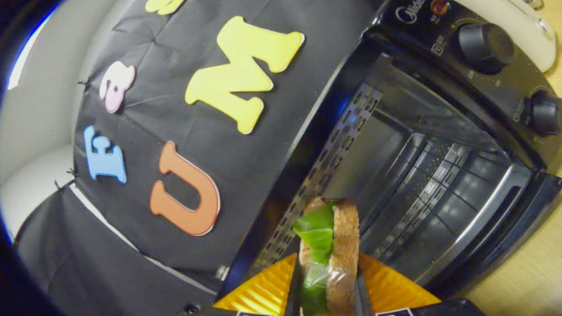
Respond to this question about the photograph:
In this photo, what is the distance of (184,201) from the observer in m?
0.68

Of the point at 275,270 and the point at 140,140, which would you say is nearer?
the point at 275,270

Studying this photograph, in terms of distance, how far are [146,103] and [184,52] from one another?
0.823ft

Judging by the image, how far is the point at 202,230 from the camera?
67.2 centimetres

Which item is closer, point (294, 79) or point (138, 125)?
point (294, 79)

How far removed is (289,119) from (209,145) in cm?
26.3

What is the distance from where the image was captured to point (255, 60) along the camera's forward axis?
567 mm

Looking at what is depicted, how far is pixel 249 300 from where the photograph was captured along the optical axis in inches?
3.22

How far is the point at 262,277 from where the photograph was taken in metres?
0.11

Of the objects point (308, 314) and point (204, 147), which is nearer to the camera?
point (308, 314)

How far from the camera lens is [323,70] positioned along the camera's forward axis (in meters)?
0.52

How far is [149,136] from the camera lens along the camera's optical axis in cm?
70.5

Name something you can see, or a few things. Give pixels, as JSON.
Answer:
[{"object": "electric oven", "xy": [445, 148]}]

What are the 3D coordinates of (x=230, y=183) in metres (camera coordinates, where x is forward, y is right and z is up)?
(0.644, -0.150, -0.083)

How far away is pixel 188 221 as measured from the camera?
0.68 metres

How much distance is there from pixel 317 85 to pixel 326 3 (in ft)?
0.93

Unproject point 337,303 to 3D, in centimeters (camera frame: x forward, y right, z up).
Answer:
(8.9, 2.6, -8.6)
